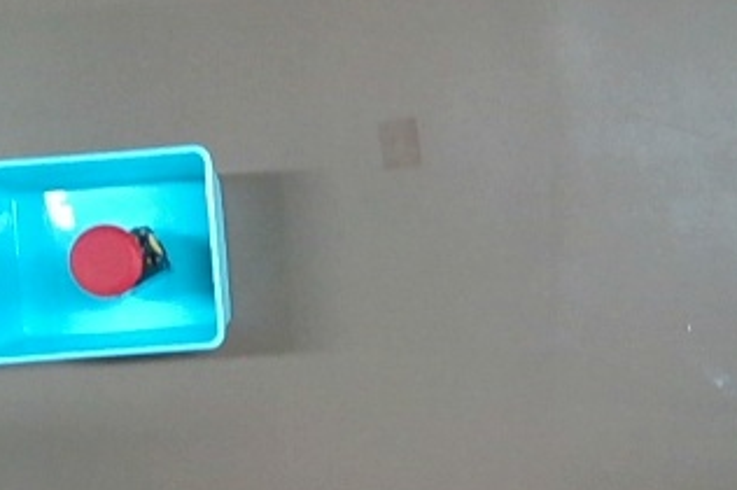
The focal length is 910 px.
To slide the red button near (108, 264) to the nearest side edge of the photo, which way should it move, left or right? left
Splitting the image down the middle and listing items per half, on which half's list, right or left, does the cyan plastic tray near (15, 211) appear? left
